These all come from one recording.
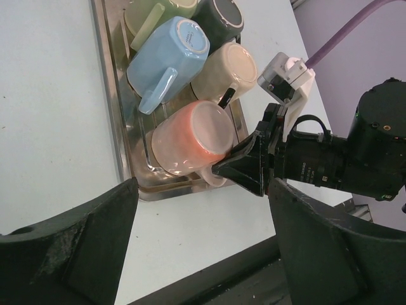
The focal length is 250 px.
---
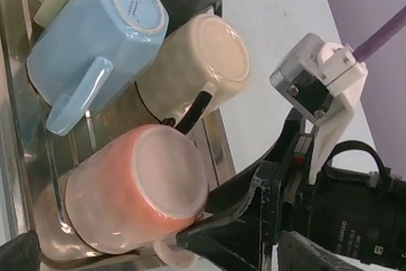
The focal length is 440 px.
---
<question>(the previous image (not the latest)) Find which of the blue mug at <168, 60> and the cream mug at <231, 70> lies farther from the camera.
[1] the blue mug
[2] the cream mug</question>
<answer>2</answer>
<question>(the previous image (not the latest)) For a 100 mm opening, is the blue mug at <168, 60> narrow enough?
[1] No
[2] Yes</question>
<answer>2</answer>
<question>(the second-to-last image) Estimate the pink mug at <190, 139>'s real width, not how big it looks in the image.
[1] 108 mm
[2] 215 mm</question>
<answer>1</answer>
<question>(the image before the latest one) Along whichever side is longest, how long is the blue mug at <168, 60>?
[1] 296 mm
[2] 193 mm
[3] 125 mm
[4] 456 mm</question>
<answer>3</answer>
